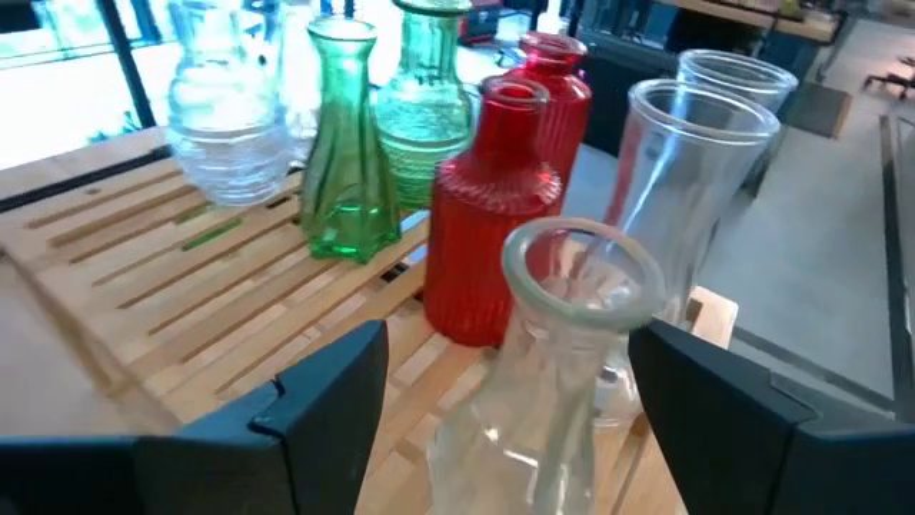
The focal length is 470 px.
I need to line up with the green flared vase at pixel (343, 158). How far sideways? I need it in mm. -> Left by 78 millimetres.
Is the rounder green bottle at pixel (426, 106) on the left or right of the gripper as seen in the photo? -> Left.
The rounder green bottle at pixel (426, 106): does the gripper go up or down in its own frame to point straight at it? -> Up.
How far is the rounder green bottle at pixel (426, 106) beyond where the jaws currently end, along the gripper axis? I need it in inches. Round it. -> 8 inches.
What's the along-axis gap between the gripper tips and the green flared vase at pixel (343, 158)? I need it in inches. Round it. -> 6 inches.
